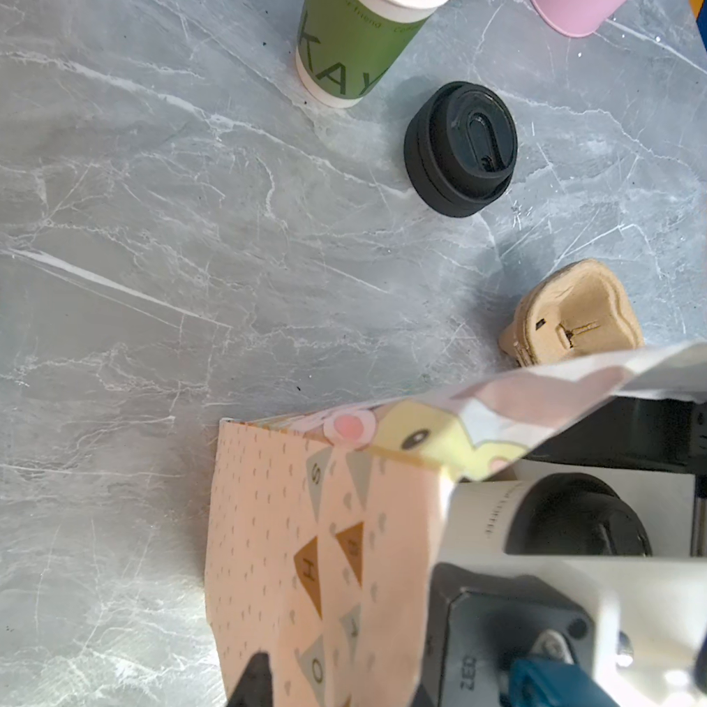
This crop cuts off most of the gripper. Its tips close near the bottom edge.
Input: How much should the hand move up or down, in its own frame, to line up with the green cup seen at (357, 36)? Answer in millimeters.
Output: Up 150 mm
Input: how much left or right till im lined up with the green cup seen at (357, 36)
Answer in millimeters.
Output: Right 16 mm
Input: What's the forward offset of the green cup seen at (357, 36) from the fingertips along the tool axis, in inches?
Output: About 11.5 in
